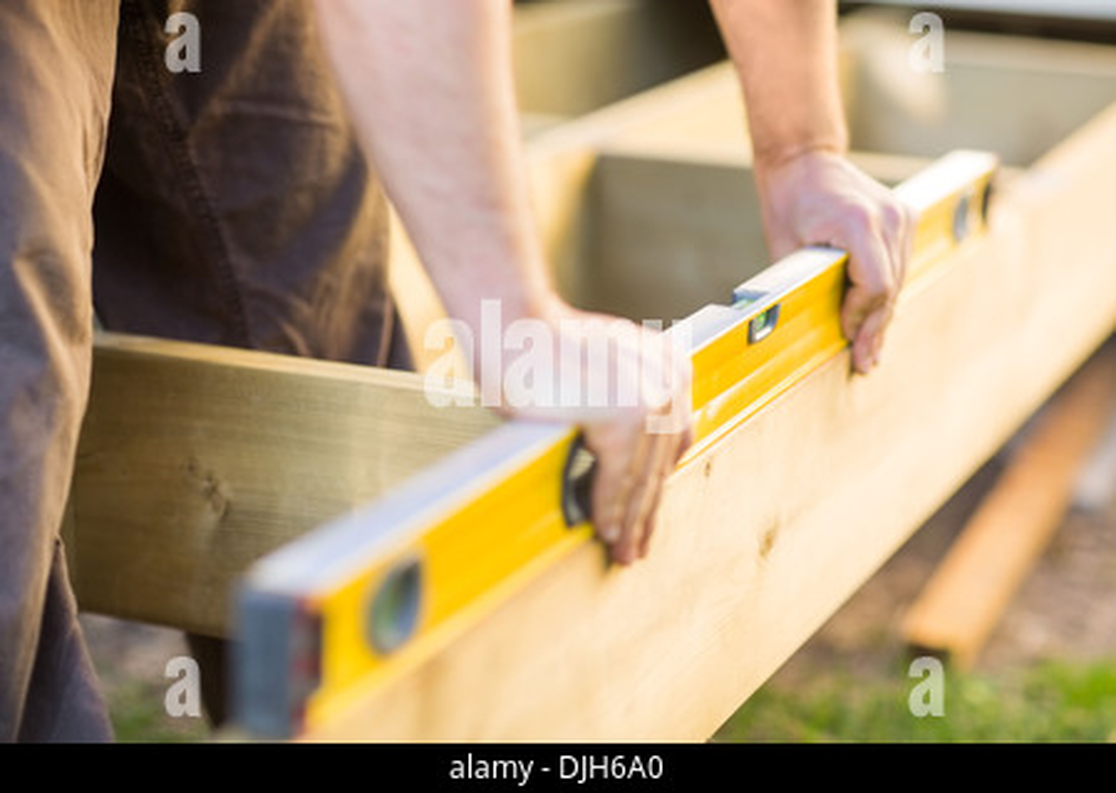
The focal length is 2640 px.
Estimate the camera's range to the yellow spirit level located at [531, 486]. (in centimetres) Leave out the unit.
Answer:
138
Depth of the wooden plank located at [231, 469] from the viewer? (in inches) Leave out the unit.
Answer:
70
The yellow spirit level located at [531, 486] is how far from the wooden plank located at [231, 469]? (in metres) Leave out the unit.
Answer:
0.44
